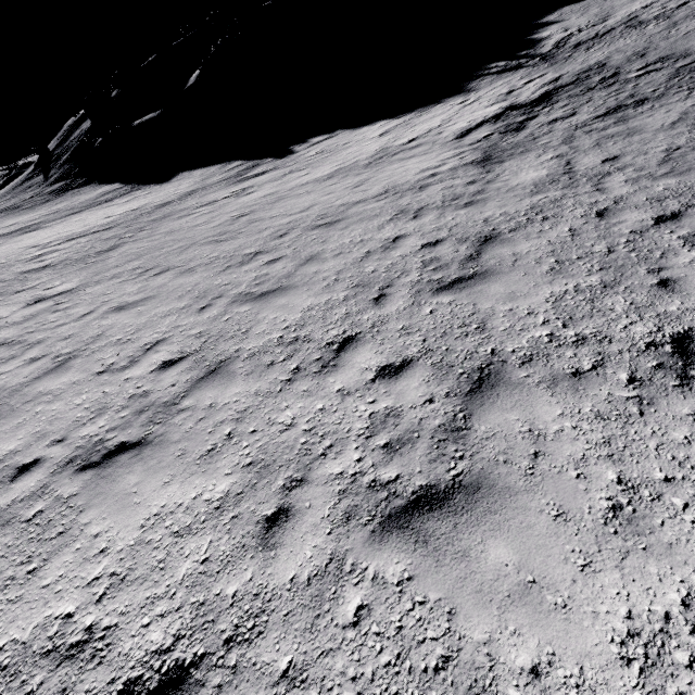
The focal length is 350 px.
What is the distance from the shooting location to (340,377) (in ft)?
15.9

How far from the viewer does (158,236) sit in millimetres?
15297

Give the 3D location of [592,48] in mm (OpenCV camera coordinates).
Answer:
(13301, -16250, 18875)

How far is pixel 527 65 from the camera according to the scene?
2078 centimetres

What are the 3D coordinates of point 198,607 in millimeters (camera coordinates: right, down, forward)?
(-1227, 2137, 2855)

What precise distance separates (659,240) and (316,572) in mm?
7060

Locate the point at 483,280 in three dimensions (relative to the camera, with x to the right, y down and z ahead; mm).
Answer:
(2352, -1152, 5996)

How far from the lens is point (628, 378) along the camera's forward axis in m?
3.76

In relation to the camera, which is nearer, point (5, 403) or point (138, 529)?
point (138, 529)

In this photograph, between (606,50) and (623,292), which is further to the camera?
(606,50)

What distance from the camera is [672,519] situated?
2.63 metres

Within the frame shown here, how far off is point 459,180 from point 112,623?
485 inches

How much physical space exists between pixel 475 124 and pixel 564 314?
50.1 feet

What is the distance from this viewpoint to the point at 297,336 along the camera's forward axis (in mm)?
5996

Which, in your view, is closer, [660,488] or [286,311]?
[660,488]

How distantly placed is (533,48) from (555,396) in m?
29.9

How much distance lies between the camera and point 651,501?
276 cm

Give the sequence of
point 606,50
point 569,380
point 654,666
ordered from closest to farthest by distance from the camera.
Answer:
point 654,666 → point 569,380 → point 606,50

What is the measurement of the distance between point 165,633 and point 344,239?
841 cm

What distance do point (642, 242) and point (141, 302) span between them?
1084 centimetres

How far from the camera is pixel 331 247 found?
29.7 ft

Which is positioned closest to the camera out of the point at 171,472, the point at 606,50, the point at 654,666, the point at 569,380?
the point at 654,666

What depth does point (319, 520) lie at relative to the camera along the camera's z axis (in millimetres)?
3234
